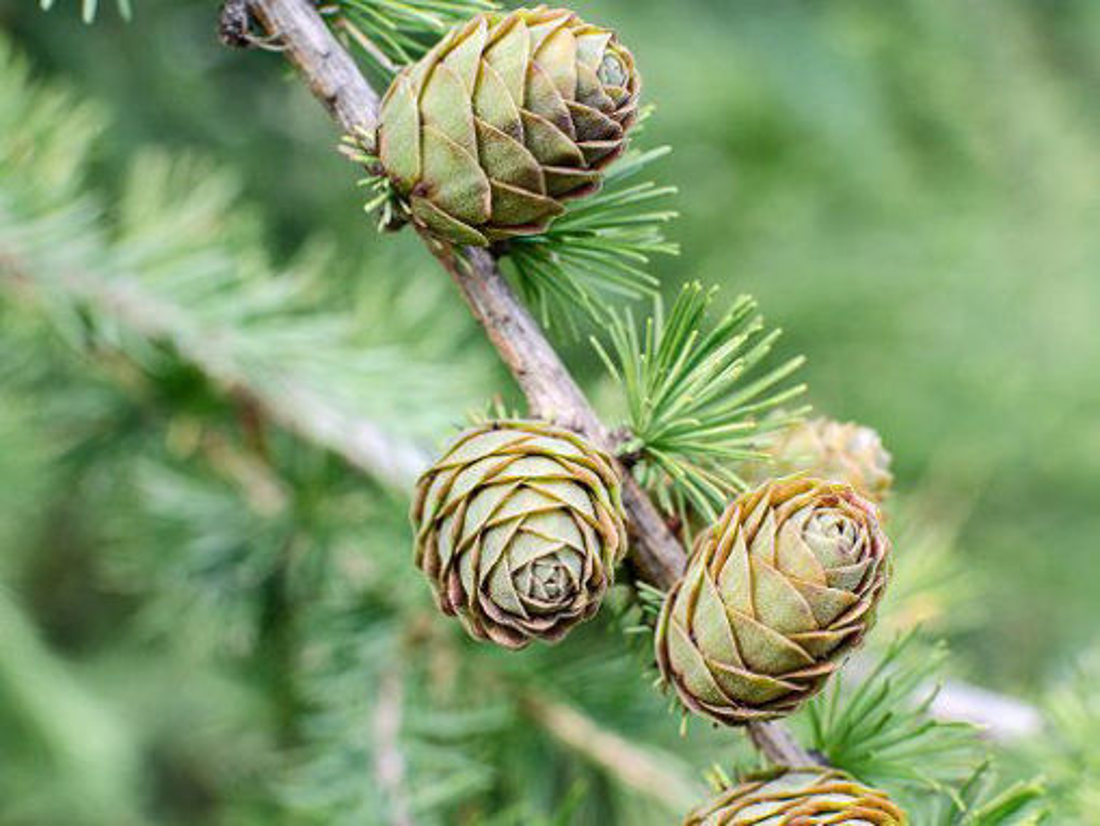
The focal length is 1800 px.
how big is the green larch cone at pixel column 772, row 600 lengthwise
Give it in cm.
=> 2.8
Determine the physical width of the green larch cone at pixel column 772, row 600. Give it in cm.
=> 1.9
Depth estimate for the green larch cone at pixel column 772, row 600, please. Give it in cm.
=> 18.5
